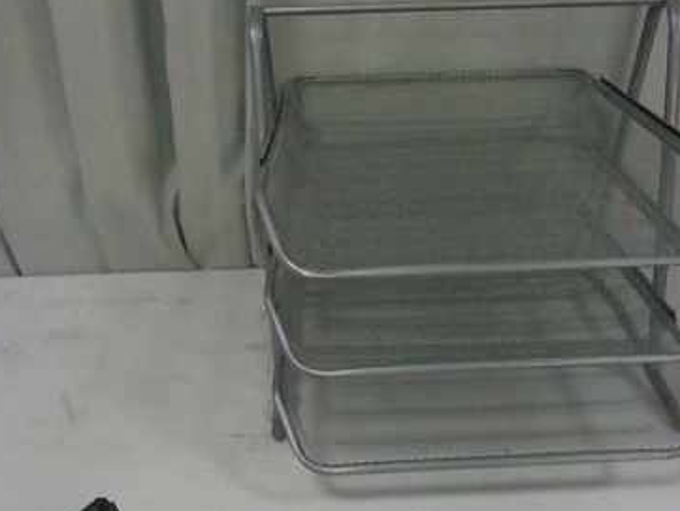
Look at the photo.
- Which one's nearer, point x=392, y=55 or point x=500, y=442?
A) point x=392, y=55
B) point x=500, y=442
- B
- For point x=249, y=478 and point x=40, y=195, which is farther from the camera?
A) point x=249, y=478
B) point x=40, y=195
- B
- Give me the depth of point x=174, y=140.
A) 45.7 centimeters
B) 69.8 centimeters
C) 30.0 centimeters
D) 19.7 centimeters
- B
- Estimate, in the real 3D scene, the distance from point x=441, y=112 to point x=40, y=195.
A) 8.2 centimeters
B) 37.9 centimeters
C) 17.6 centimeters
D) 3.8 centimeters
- B
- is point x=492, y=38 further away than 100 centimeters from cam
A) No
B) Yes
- A
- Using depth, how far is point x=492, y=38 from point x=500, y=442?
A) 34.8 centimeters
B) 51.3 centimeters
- A
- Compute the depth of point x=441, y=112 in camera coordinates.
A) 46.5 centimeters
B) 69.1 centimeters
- B
